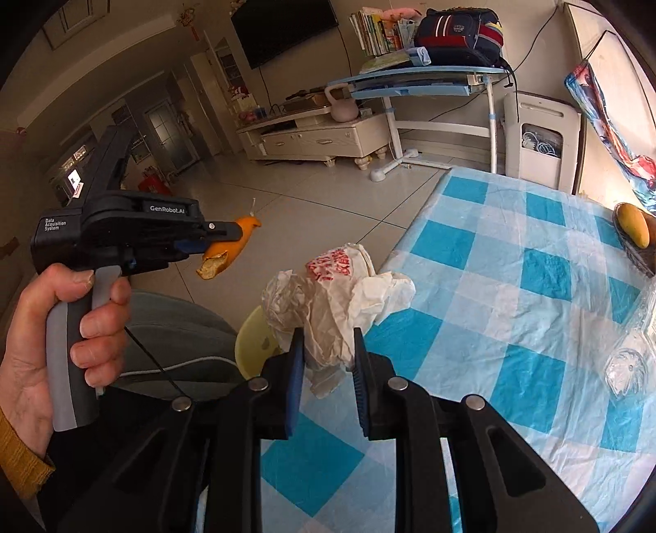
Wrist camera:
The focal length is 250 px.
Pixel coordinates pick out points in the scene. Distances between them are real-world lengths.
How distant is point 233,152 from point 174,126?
Best guess: 208 cm.
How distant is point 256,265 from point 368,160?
Best guess: 92 cm.
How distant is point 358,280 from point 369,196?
Best guess: 113 cm.
